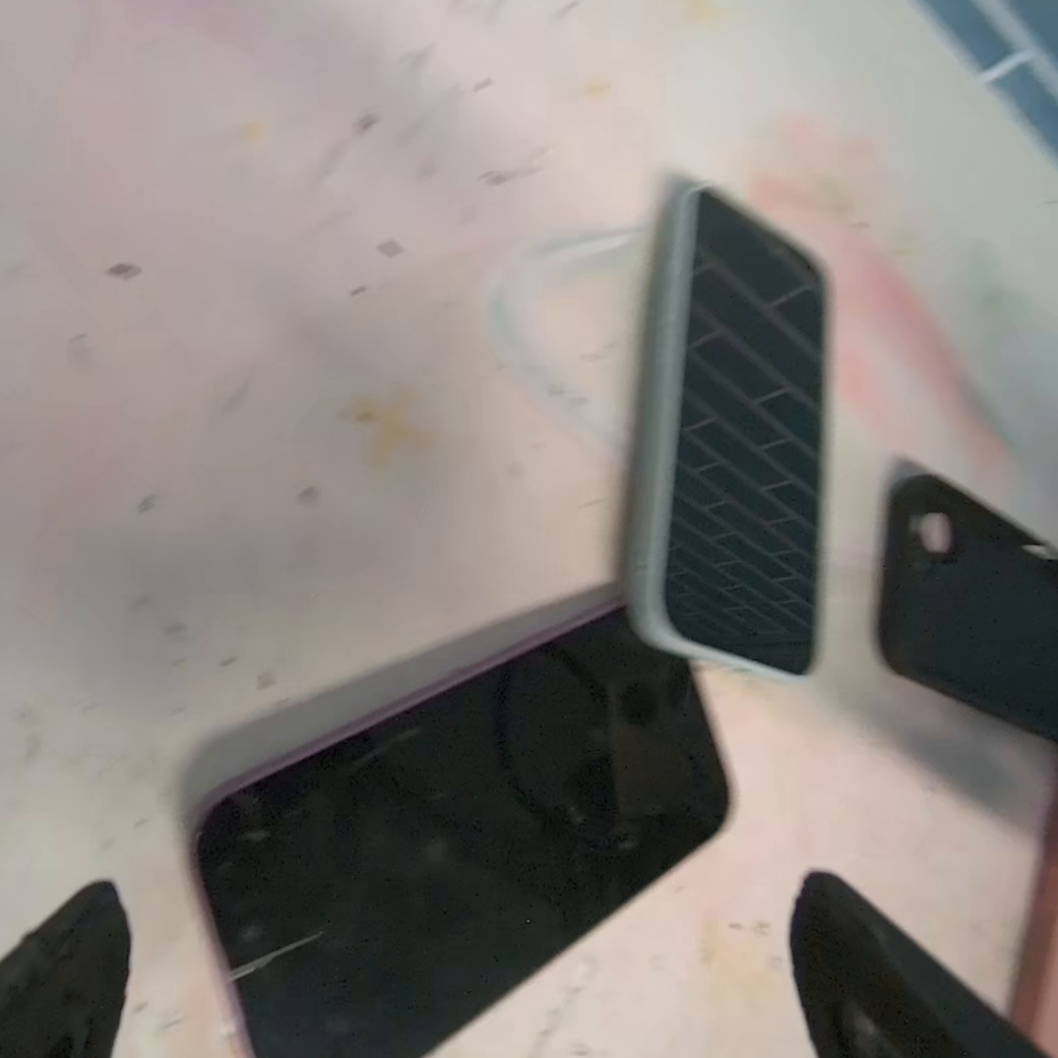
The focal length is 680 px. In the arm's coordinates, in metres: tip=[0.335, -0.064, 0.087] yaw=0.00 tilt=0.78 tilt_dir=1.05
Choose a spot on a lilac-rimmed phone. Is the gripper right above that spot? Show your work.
Lilac-rimmed phone: at (454, 825)
Going straight down, the gripper lands at: (309, 809)
Offset right in the image ≈ 0.037 m
Offset up in the image ≈ -0.007 m
Image right, in the arm's axes = (cos(yaw), sin(yaw)) = (cos(0.00), sin(0.00)) = (1.000, 0.000)
Image up, in the arm's axes = (-sin(yaw), cos(yaw)) = (0.000, 1.000)
Move = offset right * image right + offset up * image up = 0.037 * (1.000, 0.000) + (-0.007) * (0.000, 1.000) = (0.037, -0.007) m
Target = tip + move = (0.335, -0.064) + (0.037, -0.007) = (0.372, -0.071) m
Distance to move = sqrt(0.037^2 + (-0.007)^2) = 0.038 m
Lined up (within 0.02 m)? 0.038 >= 0.02, so no
